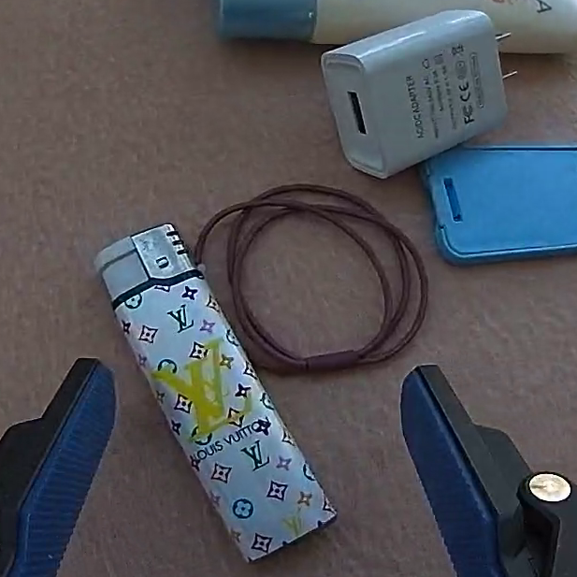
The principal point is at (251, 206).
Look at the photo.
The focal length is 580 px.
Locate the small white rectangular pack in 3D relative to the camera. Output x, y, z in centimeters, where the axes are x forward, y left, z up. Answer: (14.5, -4.2, 3.4)
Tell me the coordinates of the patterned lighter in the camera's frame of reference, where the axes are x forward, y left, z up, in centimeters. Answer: (11.5, 0.0, -5.7)
